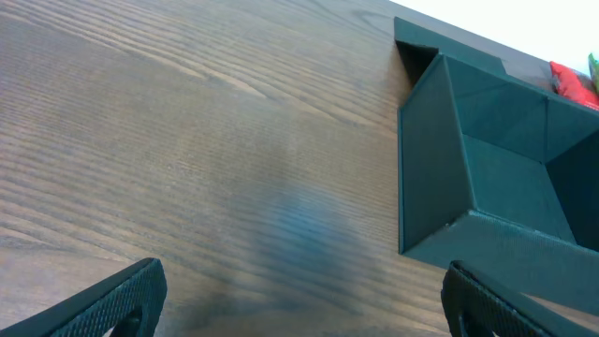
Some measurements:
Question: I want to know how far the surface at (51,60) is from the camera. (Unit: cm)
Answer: ~25.4 cm

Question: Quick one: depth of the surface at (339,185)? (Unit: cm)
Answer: ~26.4 cm

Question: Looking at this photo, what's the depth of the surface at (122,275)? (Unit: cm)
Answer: ~7.8 cm

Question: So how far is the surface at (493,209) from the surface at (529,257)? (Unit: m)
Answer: ~0.099 m

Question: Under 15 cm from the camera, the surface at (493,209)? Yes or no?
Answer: no

